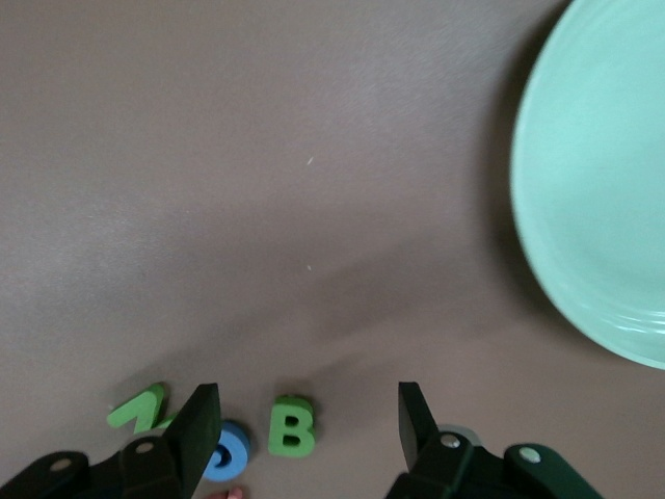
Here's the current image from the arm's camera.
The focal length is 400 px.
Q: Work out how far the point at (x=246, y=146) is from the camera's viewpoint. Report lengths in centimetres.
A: About 19.2 centimetres.
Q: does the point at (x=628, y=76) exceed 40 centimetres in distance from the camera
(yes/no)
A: No
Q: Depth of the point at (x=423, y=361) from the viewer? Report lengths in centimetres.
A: I'd say 21.3 centimetres.
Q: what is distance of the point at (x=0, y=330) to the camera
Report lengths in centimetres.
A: It's 21.2 centimetres away.
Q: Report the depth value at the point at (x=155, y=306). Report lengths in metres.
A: 0.209 metres from the camera.
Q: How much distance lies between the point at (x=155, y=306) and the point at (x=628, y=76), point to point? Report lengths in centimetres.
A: About 25.3 centimetres.
